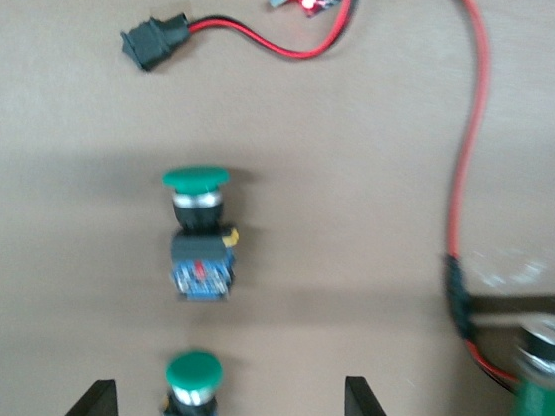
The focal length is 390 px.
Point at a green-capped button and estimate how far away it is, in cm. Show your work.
Position in the image: (191, 181)
Edges: (163, 180), (228, 180)
Apparent size = 228 - 163 = 65 px
Actual size ≈ 3.7 cm
Distance = focal length · actual size / apparent size = 390 · 3.7 / 65 = 22.2 cm
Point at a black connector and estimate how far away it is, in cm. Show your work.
Position in the image: (151, 42)
Edges: (128, 55), (187, 25)
Apparent size = √((187 - 128)² + (55 - 25)²) = 66 px
Actual size ≈ 3.7 cm
Distance = focal length · actual size / apparent size = 390 · 3.7 / 66 = 21.9 cm
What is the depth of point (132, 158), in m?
0.243
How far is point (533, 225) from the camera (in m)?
0.232
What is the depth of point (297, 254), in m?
0.252
